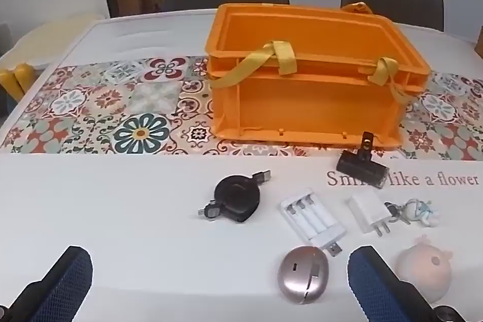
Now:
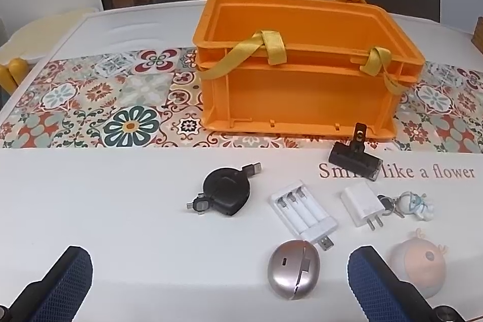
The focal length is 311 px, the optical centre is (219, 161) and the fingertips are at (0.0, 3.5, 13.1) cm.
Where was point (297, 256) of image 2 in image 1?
[307, 262]
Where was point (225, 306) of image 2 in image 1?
[235, 310]
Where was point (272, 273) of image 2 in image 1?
[283, 278]
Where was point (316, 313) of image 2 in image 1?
[326, 317]
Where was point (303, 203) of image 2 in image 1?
[312, 210]
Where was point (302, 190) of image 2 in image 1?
[311, 197]
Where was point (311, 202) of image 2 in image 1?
[320, 209]
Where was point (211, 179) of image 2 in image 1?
[222, 186]
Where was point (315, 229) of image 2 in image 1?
[324, 235]
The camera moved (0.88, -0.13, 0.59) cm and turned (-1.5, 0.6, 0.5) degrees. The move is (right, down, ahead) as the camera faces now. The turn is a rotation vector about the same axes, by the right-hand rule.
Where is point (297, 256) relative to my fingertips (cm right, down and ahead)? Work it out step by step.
Same point in image 1: (307, 262)
Lens distortion: small
Corrected for the turn = (307, 262) rotated by (1.5, -0.6, -0.5) degrees = (304, 252)
Disparity in x = 304 - 297 = 7 px, too small to triangulate
Estimated depth: about 29.1 cm
Right of the camera: about 7.6 cm
Down from the camera: about 9.4 cm
From the fingertips = (right, down, depth) - fingertips = (7.6, 9.4, 29.1) - (0.0, 3.5, 13.1) = (7.6, 5.9, 16.0) cm
Would the fingertips close on that exact spot? no
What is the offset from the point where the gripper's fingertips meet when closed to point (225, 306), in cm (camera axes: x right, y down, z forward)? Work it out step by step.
Same point in image 1: (235, 310)
Lens distortion: too large to triangulate
Estimated depth: about 28.8 cm
Right of the camera: about 0.6 cm
Down from the camera: about 14.5 cm
From the fingertips = (right, down, depth) - fingertips = (0.6, 14.5, 28.8) - (0.0, 3.5, 13.1) = (0.6, 11.0, 15.7) cm
Would the fingertips close on that exact spot? no
